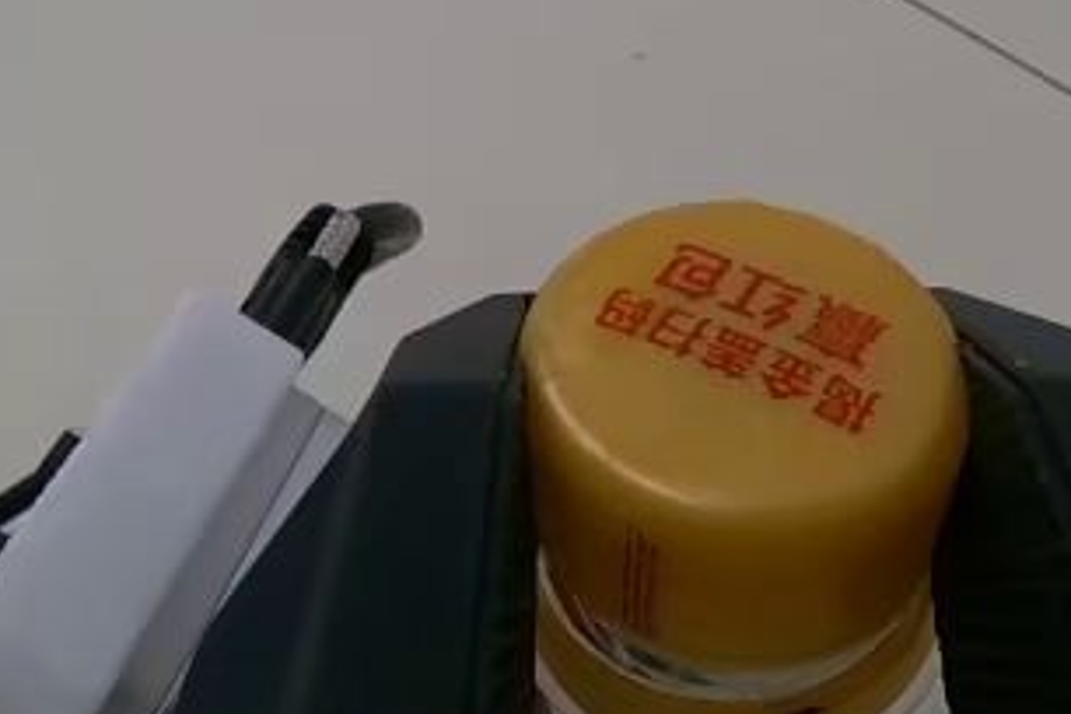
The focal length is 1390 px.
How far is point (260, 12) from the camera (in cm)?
46.3
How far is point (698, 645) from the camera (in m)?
0.080
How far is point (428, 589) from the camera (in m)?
0.063
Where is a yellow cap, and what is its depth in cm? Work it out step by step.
Location: (747, 397)
Endpoints: (734, 206), (763, 670)
Apparent span = sqrt((763 - 734)^2 + (670 - 206)^2) = 465 px
True span ≈ 2.9 cm
Depth = focal length * true span / apparent span = 1390 * 2.9 / 465 = 8.7 cm
